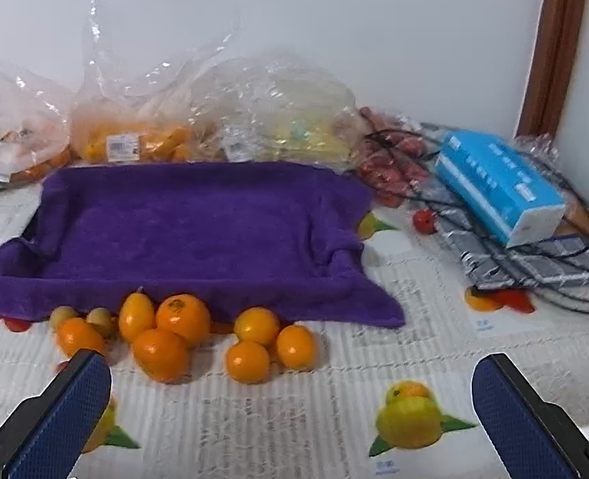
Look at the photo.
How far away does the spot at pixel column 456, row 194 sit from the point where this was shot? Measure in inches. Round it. 20
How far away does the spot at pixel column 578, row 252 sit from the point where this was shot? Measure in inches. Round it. 17
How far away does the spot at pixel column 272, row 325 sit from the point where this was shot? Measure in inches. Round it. 13
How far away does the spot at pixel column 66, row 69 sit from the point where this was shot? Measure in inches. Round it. 23
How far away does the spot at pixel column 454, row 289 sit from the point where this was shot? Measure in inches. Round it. 16
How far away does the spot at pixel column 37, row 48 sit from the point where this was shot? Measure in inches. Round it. 22
